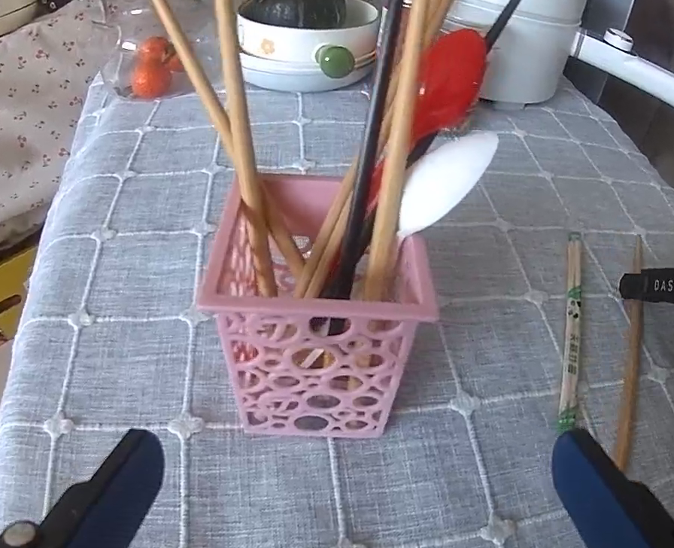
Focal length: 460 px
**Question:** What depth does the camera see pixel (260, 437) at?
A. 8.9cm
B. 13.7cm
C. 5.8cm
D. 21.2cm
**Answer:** D

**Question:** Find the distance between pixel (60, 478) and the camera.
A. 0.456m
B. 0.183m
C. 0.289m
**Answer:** B

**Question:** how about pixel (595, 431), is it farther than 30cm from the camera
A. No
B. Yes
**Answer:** A

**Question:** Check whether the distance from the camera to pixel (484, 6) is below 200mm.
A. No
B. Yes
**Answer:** A

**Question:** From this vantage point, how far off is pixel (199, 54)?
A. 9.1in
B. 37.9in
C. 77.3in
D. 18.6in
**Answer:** D

